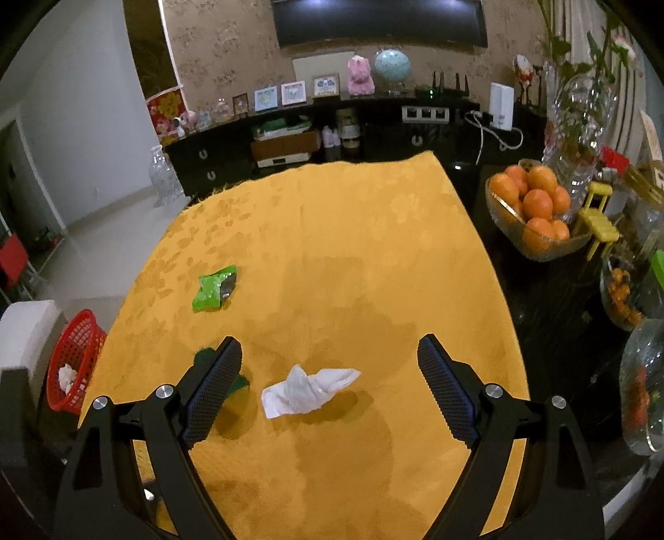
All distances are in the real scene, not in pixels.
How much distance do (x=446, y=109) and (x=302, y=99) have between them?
690 millimetres

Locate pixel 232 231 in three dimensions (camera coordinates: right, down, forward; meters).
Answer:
(-0.164, -0.070, 0.405)

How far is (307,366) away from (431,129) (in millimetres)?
1188

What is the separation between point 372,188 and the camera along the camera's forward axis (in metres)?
0.439

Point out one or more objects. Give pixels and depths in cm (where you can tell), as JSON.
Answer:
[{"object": "red basket", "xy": [72, 361]}, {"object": "white tissue", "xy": [307, 391], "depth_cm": 19.0}, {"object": "foil wrapper", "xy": [215, 287], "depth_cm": 29.3}]

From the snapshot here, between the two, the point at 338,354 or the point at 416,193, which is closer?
the point at 338,354

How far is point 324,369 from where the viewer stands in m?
0.203

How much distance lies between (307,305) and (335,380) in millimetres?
104

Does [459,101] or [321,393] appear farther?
[459,101]

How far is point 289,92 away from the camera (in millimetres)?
1017

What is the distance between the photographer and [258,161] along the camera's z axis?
126.8 centimetres

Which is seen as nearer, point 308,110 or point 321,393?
point 321,393

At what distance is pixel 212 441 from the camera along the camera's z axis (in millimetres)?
181

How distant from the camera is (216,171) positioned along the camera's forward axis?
1248mm

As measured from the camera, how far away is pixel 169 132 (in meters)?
1.402

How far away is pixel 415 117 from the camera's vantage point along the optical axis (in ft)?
3.237

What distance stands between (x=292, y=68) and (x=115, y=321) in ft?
5.211

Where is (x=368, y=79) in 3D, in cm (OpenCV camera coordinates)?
(17.7, -90.1, 93.0)
